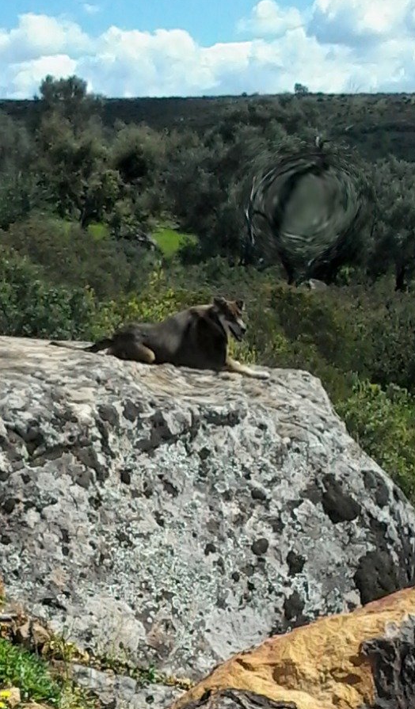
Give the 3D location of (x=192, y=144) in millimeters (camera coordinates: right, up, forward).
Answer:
(-934, 13385, 64877)

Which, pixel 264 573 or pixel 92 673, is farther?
pixel 264 573

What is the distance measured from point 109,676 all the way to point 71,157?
1950 inches

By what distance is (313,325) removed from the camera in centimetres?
3037

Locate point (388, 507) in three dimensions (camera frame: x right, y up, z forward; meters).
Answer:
(1.62, -1.37, 9.14)

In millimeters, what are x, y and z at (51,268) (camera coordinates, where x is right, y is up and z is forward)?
(-4127, 2269, 26978)

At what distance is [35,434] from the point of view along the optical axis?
7.54 metres

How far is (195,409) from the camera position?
8676mm

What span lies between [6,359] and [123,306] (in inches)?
538

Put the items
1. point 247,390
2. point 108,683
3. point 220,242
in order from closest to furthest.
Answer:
point 108,683 < point 247,390 < point 220,242

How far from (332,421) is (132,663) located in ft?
11.6

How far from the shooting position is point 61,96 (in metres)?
78.4

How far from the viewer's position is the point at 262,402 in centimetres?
931

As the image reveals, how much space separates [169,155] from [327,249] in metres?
60.3

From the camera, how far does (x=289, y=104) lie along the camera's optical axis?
63.6 m

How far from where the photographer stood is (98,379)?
8.39 m

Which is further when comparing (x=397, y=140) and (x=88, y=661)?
(x=397, y=140)

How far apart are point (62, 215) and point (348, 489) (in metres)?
41.2

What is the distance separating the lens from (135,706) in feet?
19.7

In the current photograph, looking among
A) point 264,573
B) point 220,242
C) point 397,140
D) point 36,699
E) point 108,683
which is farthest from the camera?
point 397,140

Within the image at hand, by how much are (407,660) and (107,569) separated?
3934 mm

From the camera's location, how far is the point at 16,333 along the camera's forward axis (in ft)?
64.0
